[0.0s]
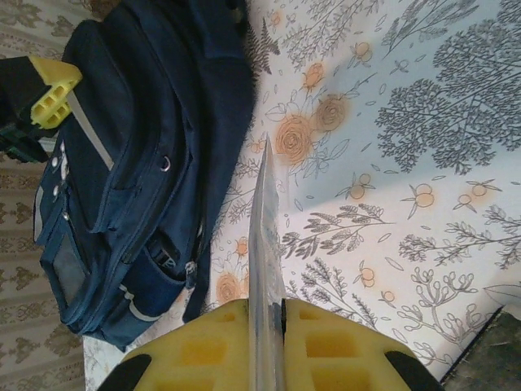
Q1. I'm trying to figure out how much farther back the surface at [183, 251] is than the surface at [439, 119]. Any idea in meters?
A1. 0.124 m

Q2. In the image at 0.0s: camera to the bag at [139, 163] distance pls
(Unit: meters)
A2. 0.281 m

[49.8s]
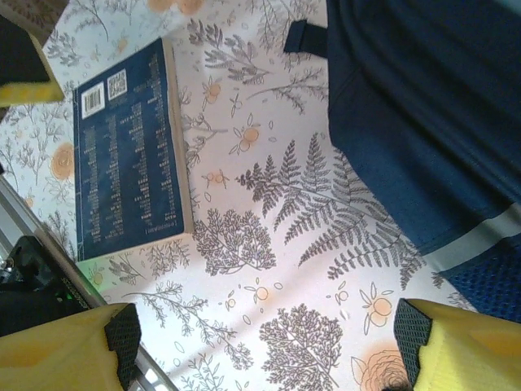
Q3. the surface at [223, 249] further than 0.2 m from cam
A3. yep

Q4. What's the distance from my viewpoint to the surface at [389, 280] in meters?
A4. 0.198 m

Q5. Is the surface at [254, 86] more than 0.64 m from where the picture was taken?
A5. nope

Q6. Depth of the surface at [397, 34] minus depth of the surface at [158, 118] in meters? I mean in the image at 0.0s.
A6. -0.063 m

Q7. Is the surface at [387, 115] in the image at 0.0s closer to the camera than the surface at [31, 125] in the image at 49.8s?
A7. yep

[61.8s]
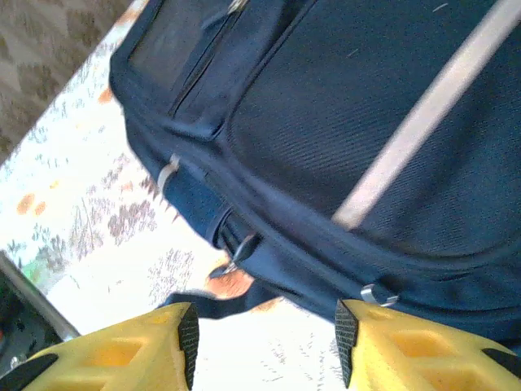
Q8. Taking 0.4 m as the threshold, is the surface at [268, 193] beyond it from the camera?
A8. nope

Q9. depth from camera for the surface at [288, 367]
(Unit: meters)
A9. 0.223 m

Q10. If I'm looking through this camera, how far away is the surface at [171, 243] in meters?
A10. 0.315 m

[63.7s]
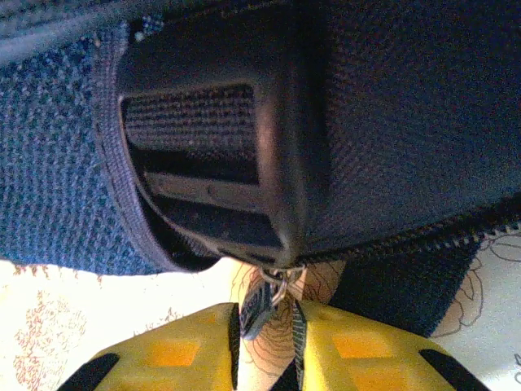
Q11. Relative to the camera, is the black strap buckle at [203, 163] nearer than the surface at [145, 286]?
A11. yep

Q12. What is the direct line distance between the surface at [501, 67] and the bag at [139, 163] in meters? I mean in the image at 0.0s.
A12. 0.270 m

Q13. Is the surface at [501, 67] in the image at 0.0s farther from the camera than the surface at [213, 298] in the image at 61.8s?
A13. nope

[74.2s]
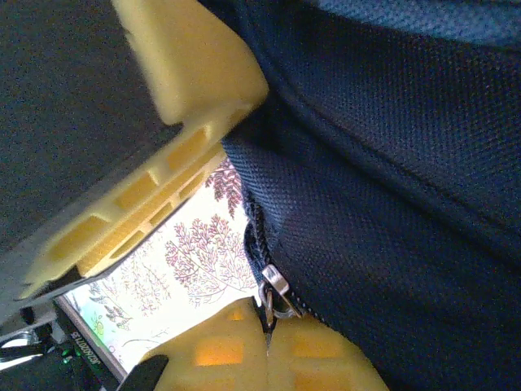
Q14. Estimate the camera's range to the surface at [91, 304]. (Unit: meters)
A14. 0.266 m

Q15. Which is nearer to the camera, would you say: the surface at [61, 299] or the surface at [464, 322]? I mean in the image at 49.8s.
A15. the surface at [464, 322]

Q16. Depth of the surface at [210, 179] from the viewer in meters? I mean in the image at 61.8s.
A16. 0.214 m

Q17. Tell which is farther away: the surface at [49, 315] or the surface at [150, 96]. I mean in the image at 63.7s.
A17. the surface at [49, 315]

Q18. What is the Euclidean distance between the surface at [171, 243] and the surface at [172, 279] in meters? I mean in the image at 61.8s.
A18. 0.036 m

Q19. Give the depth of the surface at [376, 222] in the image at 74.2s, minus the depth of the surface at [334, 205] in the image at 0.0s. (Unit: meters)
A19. -0.169 m

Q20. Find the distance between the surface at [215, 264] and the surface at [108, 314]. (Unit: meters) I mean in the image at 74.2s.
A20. 0.130 m

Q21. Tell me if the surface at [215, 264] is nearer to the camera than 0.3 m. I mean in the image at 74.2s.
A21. yep

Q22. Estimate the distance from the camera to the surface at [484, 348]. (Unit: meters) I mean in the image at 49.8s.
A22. 0.063 m

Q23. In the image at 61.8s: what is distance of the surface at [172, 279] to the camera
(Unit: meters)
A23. 0.295 m

